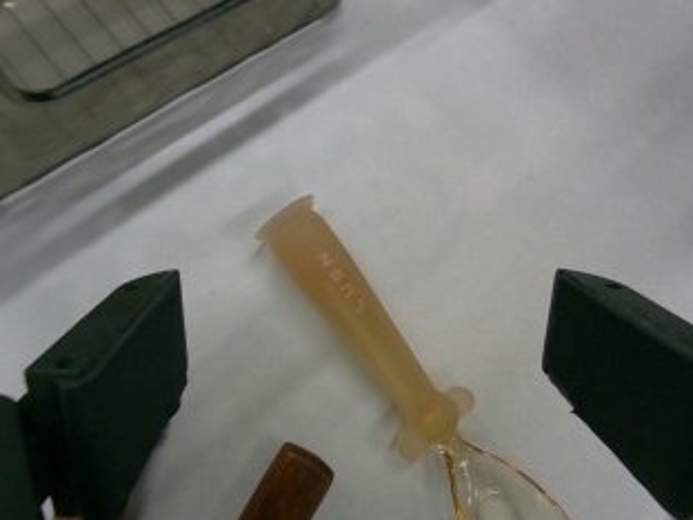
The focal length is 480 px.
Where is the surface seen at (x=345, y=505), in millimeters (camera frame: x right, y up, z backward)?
(0, -69, -134)

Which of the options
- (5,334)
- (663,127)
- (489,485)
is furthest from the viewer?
(663,127)

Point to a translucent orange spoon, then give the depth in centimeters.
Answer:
(369,330), 14.0 centimeters

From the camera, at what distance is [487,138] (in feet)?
0.59

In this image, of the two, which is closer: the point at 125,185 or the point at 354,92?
the point at 125,185

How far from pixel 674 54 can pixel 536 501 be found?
19.6 cm

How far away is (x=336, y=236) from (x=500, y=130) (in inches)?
3.31

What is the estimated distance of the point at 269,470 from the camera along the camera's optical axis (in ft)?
0.42

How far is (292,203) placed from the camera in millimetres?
141

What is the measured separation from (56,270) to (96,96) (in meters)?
0.05

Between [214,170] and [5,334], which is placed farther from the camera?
[214,170]

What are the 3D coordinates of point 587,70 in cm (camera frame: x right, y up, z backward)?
(9.9, 7.8, -20.1)

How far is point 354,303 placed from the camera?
138 mm

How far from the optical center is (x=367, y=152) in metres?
0.17

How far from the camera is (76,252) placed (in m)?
0.14

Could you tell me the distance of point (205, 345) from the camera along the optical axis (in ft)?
0.45

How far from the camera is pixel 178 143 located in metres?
0.15

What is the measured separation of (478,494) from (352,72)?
0.476 feet
